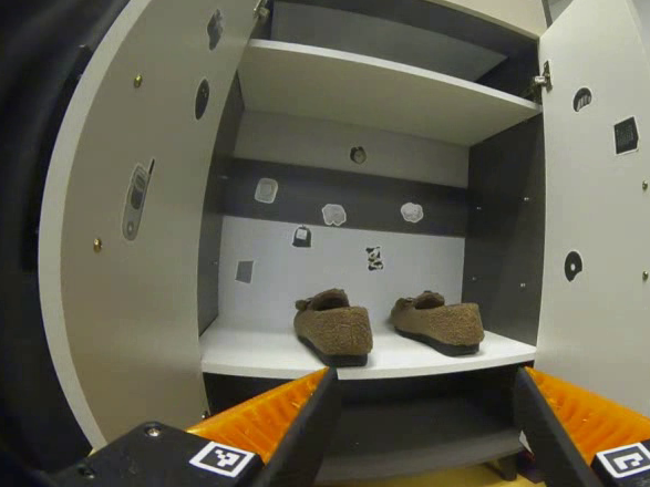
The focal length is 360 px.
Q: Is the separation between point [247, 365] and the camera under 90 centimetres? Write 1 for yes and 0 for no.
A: 1
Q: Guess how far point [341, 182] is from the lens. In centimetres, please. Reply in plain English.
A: Point [341, 182] lies at roughly 66.7 centimetres from the camera.
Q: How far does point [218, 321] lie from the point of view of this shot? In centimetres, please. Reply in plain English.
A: The z-distance from the camera to point [218, 321] is 60.3 centimetres.
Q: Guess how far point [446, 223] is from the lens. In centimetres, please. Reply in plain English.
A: Measured from the camera, point [446, 223] is 68.3 centimetres away.
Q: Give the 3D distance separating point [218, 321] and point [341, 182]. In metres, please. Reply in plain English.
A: The vector from point [218, 321] to point [341, 182] has a length of 0.371 metres.
